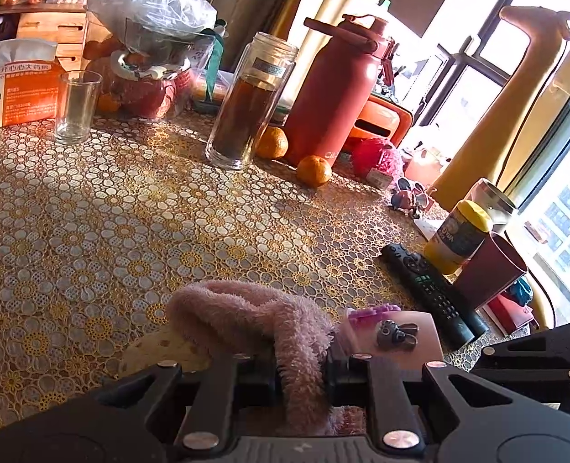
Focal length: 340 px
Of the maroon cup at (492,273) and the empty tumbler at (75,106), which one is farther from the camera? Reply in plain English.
Probably the maroon cup.
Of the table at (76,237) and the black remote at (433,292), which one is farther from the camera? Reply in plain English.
Probably the black remote.
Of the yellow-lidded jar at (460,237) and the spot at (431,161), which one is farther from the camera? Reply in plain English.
Probably the spot at (431,161).
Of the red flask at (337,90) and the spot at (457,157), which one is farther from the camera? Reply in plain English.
Probably the spot at (457,157).
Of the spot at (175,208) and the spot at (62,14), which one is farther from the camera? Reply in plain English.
Probably the spot at (62,14).
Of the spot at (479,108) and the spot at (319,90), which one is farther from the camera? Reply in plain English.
Probably the spot at (479,108).
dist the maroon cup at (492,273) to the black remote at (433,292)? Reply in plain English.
Close to 9.1 centimeters.
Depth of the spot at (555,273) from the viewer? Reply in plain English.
Roughly 206.3 centimeters from the viewpoint.
